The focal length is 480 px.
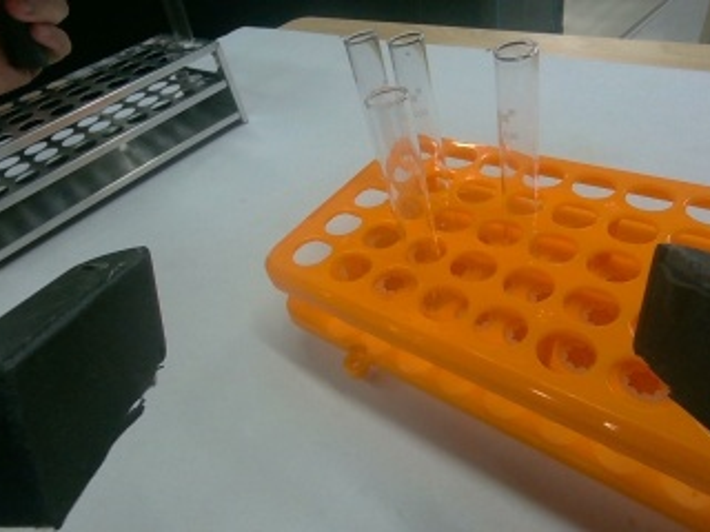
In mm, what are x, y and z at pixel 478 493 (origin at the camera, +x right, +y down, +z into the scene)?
(45, 82, 173)

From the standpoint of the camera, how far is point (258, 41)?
62.5 centimetres

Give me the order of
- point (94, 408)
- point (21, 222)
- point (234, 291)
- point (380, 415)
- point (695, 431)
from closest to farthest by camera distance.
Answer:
point (94, 408)
point (695, 431)
point (380, 415)
point (234, 291)
point (21, 222)

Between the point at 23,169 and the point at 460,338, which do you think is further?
the point at 23,169

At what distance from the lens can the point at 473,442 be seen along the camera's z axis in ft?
0.61

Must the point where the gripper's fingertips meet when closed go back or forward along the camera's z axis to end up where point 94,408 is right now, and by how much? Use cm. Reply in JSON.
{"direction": "back", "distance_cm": 4.5}

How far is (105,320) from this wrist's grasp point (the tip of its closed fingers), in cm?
6.3

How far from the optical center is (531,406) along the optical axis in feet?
0.49

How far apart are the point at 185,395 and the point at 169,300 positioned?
7.4cm

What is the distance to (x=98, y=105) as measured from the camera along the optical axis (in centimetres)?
35.3

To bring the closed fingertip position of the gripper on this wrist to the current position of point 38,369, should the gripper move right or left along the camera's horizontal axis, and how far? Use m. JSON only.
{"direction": "left", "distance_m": 0.049}

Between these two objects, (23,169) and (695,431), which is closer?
(695,431)

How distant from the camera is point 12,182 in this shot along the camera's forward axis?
13.67 inches

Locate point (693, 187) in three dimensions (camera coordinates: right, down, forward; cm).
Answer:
(14.0, -3.3, 19.5)

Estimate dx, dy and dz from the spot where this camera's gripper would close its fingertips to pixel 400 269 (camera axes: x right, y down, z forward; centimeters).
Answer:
(0.8, -0.7, 8.4)

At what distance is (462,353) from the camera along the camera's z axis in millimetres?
163

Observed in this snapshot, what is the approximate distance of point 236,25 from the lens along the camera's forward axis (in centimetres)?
81.2

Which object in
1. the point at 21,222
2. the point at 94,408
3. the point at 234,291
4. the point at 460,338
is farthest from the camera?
the point at 21,222

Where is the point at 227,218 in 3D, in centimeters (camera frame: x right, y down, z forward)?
(-8.9, -3.3, 33.9)

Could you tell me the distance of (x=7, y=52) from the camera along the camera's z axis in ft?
1.16

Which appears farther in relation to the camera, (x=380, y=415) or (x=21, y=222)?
(x=21, y=222)

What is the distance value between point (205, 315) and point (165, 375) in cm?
4.0

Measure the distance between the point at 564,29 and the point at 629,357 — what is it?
2502 mm

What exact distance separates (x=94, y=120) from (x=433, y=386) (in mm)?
360

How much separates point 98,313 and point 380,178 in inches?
7.60

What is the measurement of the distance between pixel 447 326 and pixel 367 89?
115 millimetres

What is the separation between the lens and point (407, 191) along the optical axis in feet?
0.61
